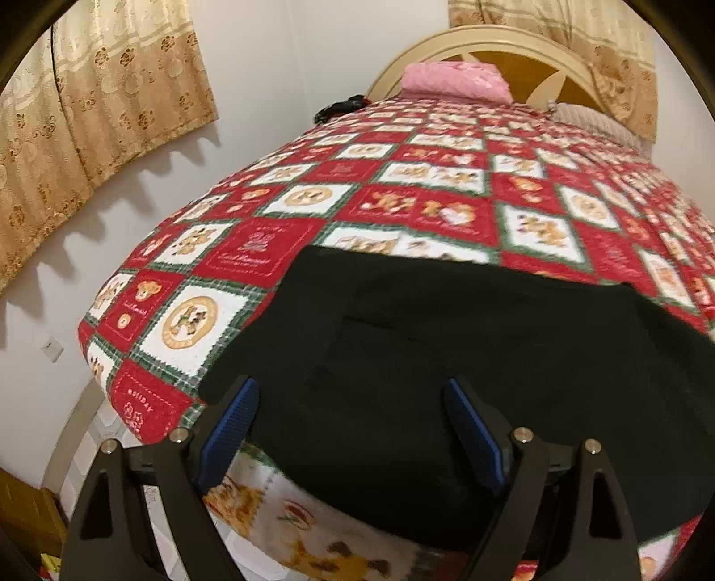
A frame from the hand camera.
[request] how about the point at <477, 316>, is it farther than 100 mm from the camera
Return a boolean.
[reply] True
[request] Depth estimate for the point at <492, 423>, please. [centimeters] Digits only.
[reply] 7.6
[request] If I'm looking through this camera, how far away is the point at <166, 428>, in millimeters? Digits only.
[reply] 133
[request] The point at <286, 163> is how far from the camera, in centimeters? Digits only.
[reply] 42.6
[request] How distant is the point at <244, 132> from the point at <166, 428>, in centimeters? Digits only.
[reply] 162.3
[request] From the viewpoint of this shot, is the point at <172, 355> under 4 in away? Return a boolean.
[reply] False
